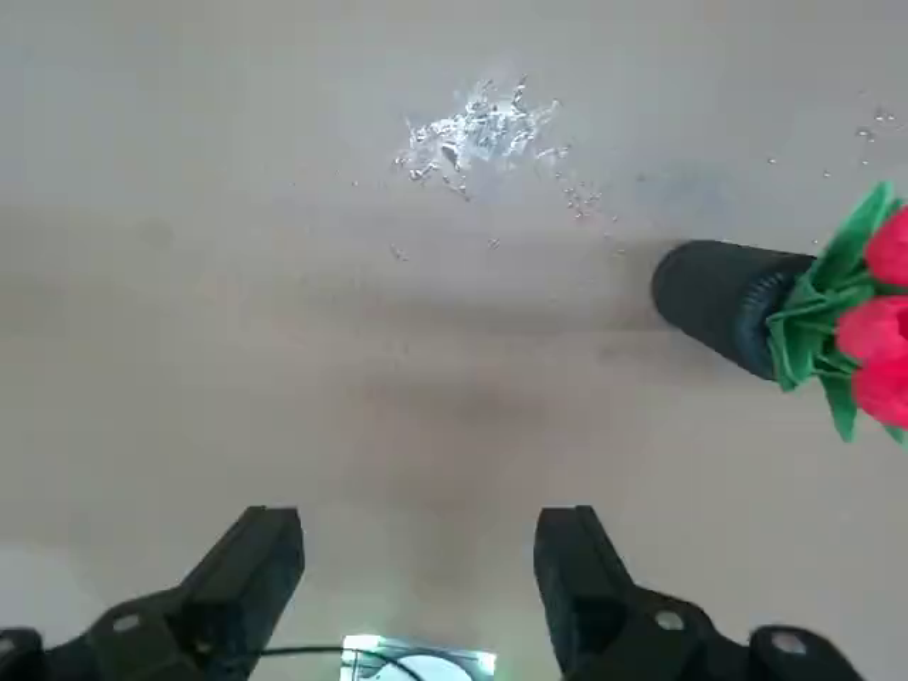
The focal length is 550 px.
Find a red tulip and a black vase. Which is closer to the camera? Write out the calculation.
Red tulip: pixel (871, 332), depth ≈ 27.2 cm
Black vase: pixel (717, 290), depth ≈ 43.9 cm
Depths: 27.2 < 43.9
Closer to the camera: red tulip
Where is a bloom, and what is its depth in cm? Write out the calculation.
Location: (877, 383)
Opposite edges: (879, 361), (879, 422)
Span in pixels = 422 - 361 = 61 px
Actual span ≈ 3.1 cm
Depth = focal length * actual span / span in pixels = 550 * 3.1 / 61 = 28.0 cm
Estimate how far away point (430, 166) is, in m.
0.556
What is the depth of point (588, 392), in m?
0.612
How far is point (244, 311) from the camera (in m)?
0.596
